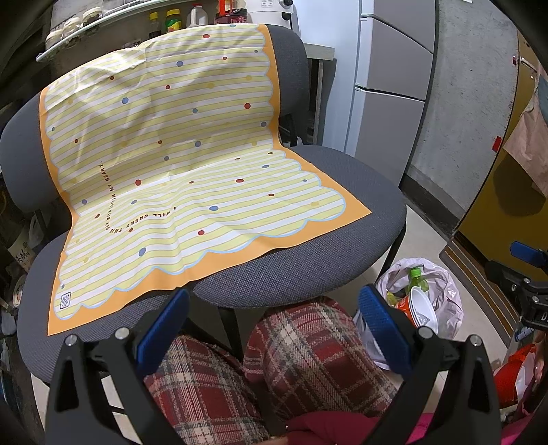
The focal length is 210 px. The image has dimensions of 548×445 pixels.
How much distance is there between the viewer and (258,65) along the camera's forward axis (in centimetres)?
38.4

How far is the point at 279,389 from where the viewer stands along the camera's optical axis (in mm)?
218

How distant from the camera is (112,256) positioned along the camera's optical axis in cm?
26.3

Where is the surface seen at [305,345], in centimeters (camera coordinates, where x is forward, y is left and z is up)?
(23.0, -3.9, -14.1)

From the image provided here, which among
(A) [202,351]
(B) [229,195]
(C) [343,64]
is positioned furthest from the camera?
(C) [343,64]

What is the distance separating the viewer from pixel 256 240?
10.94 inches

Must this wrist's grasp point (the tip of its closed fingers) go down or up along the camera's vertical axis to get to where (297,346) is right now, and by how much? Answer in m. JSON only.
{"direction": "down", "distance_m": 0.109}

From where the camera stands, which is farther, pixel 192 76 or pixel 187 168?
pixel 187 168

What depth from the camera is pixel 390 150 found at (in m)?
0.778

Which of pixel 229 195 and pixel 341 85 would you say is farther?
pixel 341 85

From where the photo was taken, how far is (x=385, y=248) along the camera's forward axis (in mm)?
299

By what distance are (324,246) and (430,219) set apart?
1.107 m

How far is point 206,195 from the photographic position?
36.2cm

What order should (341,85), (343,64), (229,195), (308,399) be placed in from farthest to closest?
(341,85)
(343,64)
(229,195)
(308,399)

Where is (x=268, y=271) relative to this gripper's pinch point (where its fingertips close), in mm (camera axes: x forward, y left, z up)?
(121, 6, -14)

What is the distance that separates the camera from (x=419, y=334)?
0.061 meters

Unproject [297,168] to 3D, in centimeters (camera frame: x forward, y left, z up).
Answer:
(43.1, -5.1, 13.2)

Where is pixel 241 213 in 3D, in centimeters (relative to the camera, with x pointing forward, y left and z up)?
(32.7, 5.0, 2.7)

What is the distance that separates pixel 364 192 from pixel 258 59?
1.285 feet

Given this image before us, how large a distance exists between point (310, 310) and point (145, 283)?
214mm

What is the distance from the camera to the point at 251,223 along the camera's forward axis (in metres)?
0.311

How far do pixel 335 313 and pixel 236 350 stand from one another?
18.8 cm

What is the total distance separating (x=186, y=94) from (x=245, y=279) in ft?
1.275

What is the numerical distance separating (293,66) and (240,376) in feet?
2.199

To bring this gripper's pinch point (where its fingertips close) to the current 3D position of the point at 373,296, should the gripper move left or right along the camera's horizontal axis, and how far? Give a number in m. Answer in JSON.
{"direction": "right", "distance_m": 0.051}

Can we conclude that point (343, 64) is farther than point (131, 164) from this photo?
Yes

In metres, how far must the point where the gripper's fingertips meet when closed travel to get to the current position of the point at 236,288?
0.120
